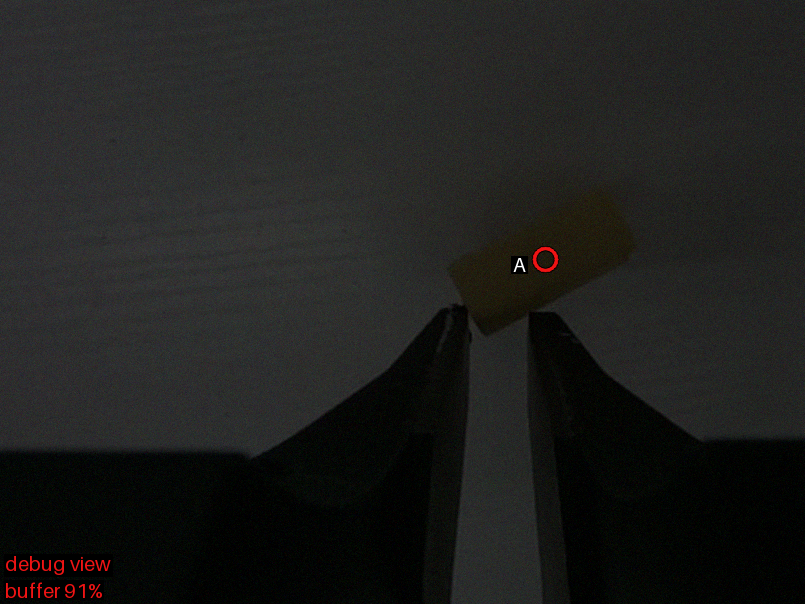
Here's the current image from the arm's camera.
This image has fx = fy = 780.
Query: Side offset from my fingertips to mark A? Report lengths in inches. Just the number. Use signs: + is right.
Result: +0.4
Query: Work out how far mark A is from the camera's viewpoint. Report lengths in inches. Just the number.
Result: 5.7
